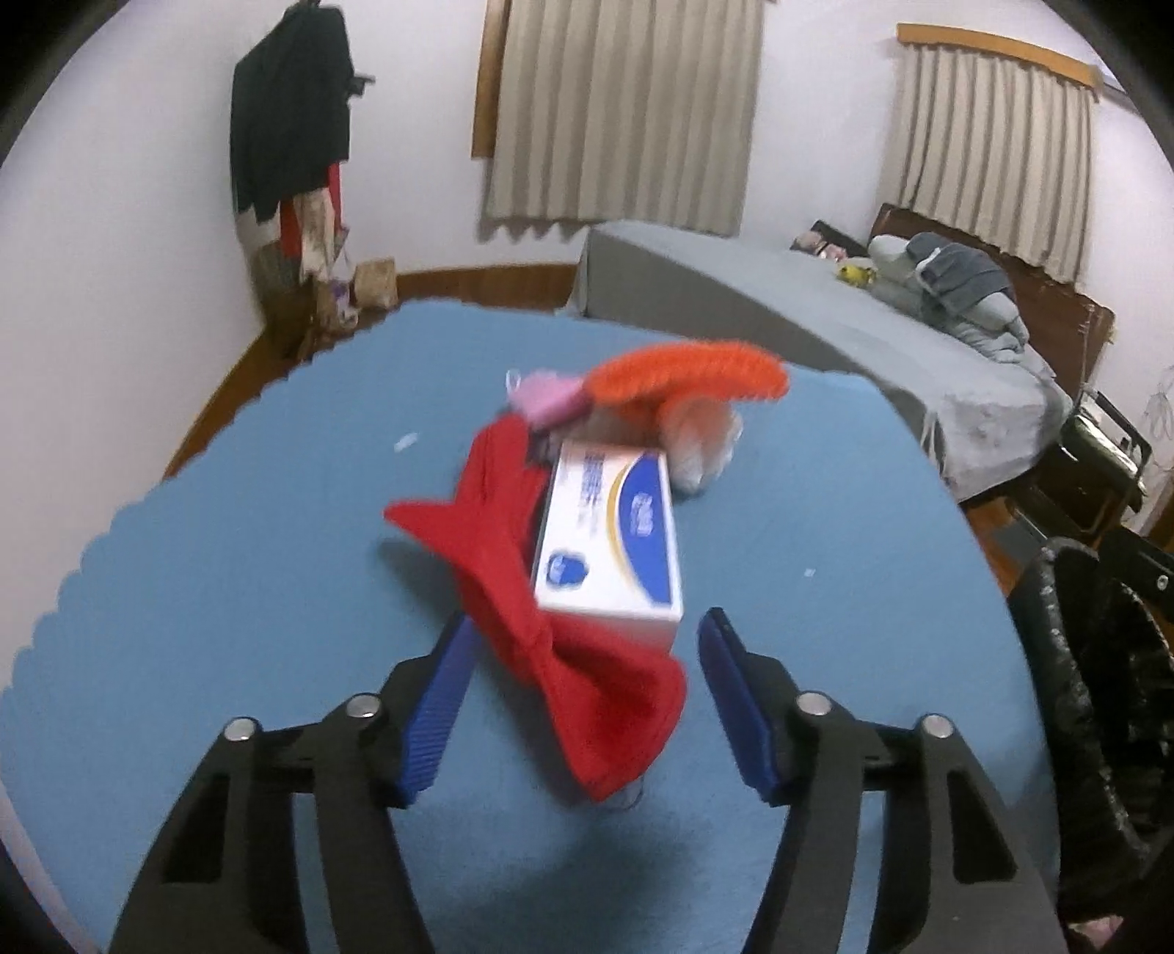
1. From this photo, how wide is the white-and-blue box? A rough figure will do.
2 inches.
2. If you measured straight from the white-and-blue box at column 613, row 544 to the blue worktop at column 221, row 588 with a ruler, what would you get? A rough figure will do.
8 inches.
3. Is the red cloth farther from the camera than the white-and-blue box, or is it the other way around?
The white-and-blue box.
